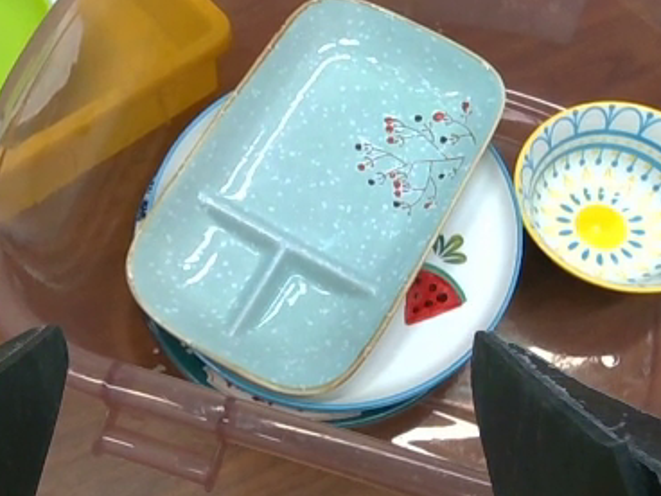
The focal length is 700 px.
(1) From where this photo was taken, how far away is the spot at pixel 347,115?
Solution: 399 mm.
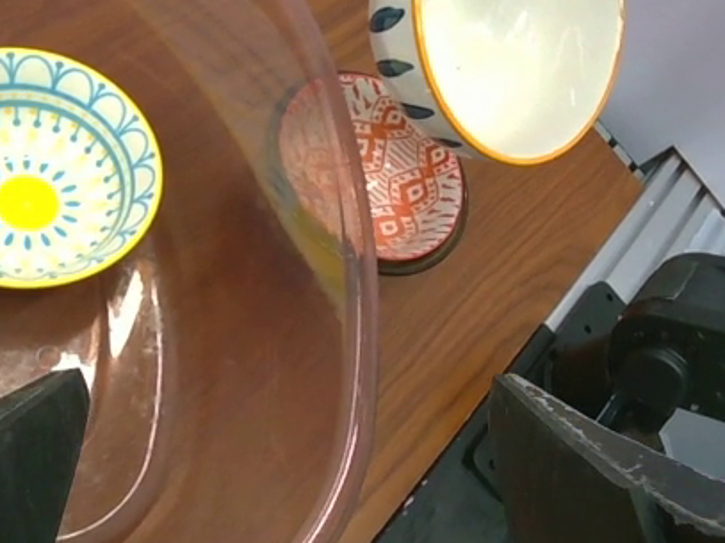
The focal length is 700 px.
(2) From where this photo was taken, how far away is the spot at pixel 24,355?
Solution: 332 mm.
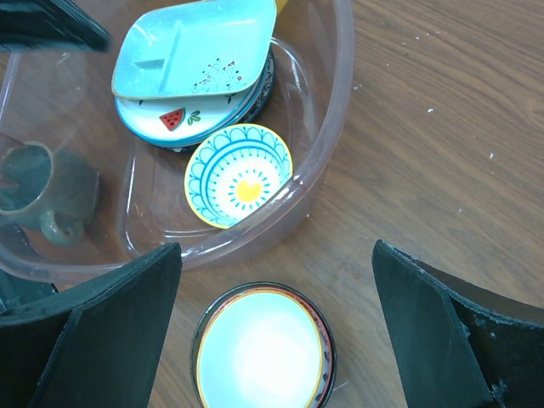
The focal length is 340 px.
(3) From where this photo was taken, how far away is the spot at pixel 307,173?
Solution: 229 mm.
